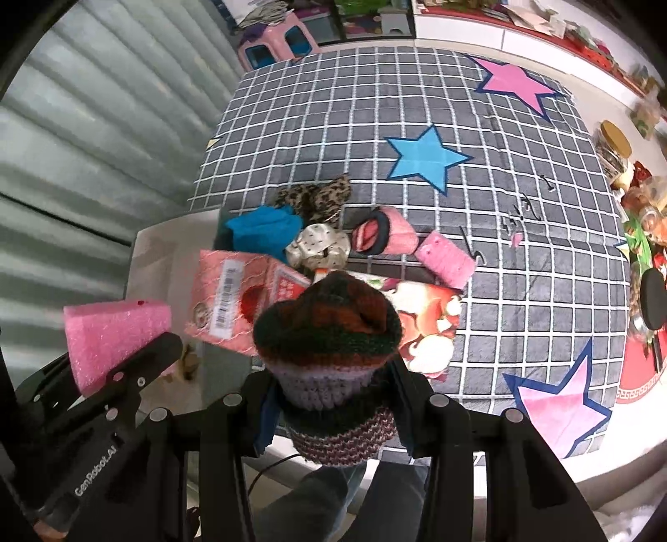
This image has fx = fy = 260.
3D distance between pixel (355,376) and pixel (463,121) (inches): 17
range to pixel (221,320) (inches): 7
depth of pixel (355,376) (inches): 3
